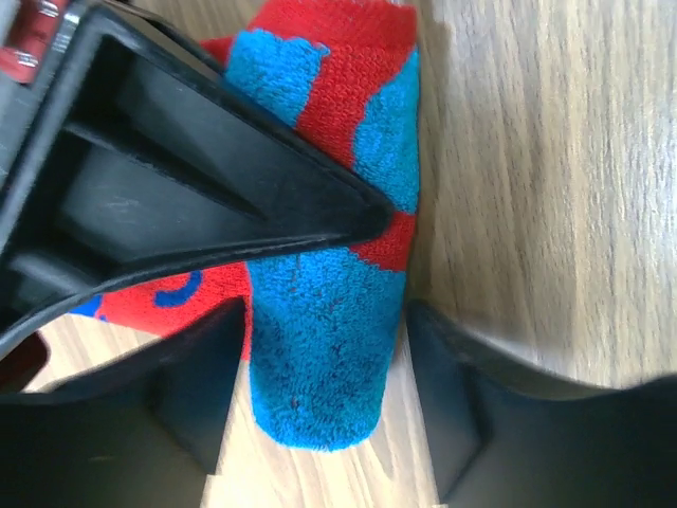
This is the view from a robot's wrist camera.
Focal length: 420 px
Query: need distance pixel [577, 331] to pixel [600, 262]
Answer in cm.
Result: 2.4 centimetres.
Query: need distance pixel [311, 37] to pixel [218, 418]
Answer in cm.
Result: 10.5 centimetres.
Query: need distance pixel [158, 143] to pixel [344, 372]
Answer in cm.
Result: 8.2 centimetres.
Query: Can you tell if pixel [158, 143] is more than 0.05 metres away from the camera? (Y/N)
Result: Y.
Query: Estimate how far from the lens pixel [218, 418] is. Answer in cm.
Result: 11.8 centimetres.
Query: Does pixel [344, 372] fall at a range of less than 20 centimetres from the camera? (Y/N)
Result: Y.
